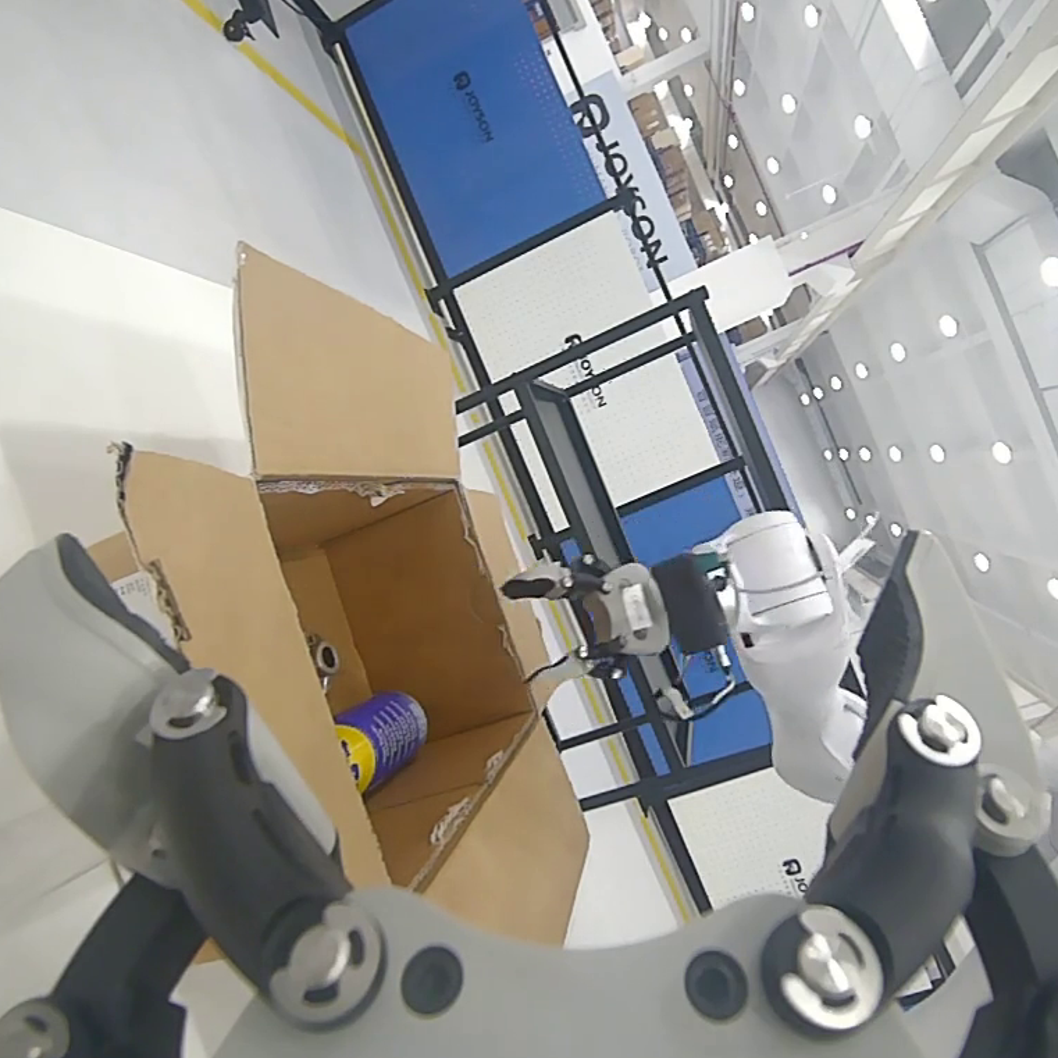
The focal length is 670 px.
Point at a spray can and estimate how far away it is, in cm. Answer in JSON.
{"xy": [377, 731], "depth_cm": 52.3}
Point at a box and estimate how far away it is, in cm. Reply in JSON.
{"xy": [384, 594], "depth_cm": 64.2}
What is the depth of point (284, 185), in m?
2.342
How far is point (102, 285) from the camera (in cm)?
50.0
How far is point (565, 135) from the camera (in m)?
3.257
